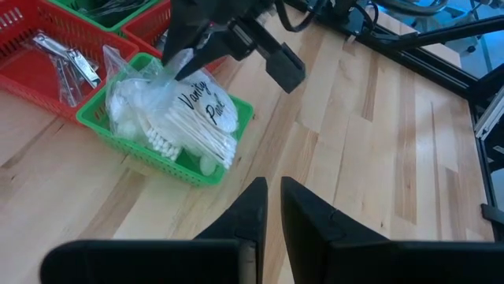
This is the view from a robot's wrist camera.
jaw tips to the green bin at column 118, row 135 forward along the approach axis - 5.2 in.
